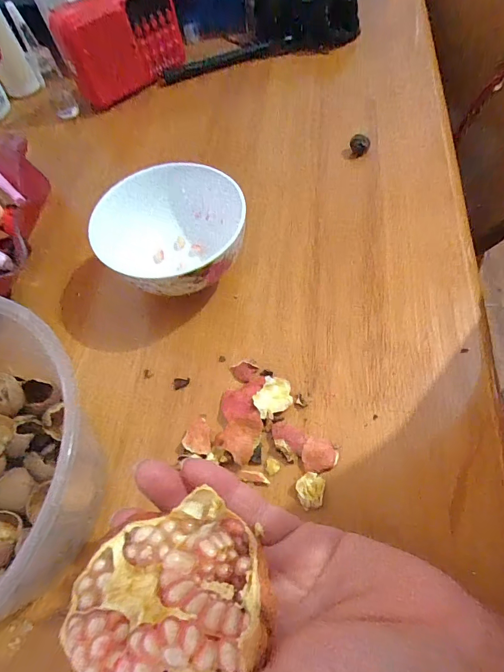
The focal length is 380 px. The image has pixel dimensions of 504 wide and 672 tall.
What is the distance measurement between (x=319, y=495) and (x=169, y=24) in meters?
0.456

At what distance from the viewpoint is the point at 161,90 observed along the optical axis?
0.436 metres

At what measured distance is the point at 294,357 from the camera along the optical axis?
0.243 m

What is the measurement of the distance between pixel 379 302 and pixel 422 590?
0.579ft

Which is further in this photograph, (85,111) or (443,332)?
(85,111)

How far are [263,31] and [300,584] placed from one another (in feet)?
1.862

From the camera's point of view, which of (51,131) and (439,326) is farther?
(51,131)

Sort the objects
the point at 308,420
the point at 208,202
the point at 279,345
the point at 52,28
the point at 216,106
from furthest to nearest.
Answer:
the point at 216,106, the point at 52,28, the point at 208,202, the point at 279,345, the point at 308,420

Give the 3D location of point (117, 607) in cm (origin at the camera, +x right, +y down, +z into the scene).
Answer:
(-4.0, 8.2, 11.0)

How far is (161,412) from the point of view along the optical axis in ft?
0.765

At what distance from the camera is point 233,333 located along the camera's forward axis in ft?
0.832

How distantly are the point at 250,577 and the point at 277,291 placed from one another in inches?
7.45

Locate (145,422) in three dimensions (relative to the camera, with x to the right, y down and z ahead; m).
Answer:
(-0.063, 0.053, 0.230)

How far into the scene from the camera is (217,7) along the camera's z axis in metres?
0.465

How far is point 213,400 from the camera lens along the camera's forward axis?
0.771 feet

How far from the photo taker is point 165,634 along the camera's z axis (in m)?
0.097

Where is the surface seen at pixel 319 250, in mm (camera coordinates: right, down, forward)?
(51, -61, 284)

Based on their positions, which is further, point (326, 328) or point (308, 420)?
point (326, 328)

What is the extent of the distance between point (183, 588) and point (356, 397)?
0.482 ft

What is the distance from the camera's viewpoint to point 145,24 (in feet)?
1.305

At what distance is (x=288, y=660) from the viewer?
9.7 cm

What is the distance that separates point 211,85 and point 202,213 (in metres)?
0.239

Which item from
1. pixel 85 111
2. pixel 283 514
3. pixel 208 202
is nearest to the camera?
pixel 283 514
